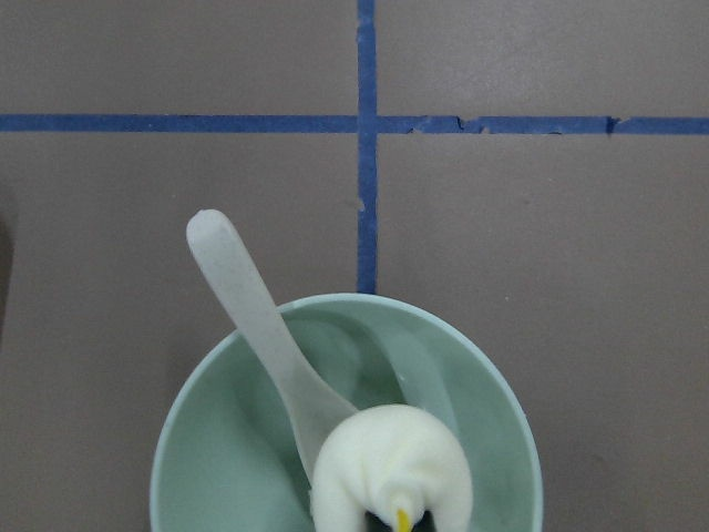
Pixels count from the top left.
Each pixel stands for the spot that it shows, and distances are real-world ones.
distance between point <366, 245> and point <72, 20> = 20.7 cm
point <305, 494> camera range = 23.8 cm
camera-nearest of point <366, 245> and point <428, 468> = point <428, 468>
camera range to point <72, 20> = 28.3 cm
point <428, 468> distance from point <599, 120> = 20.9 cm
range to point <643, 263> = 25.7 cm
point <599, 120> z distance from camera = 27.2 cm
